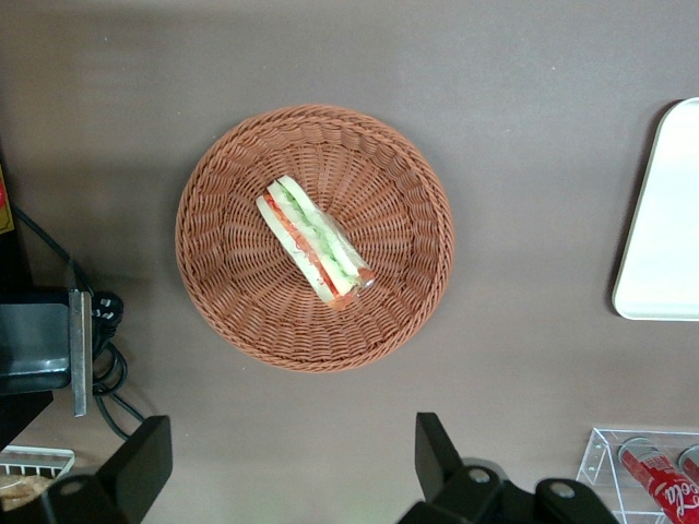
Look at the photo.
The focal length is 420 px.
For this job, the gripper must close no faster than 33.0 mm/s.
<question>Is the round reddish-brown basket near (x=220, y=284) less than 34 cm out from the lens?</question>
<answer>no</answer>
<question>Estimate depth: the cream tray near (x=661, y=218). (in cm) A rough figure will do.</question>
<answer>50 cm</answer>
<question>Tell me the distance between the sandwich near (x=315, y=243) and the round reddish-brown basket near (x=220, y=284). (in cm) A rough figure will do.</question>
<answer>14 cm</answer>
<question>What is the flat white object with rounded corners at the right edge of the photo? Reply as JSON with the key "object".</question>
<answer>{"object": "tray"}</answer>
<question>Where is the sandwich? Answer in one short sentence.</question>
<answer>The sandwich is in the round wicker basket.</answer>
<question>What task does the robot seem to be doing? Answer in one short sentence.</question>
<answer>It seems to be moving food into or out of a basket.</answer>
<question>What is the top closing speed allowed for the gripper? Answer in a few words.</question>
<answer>33.0 mm/s</answer>
<question>How far away from the viewer does the sandwich near (x=315, y=243) sit in cm? A rough figure will do.</question>
<answer>41 cm</answer>
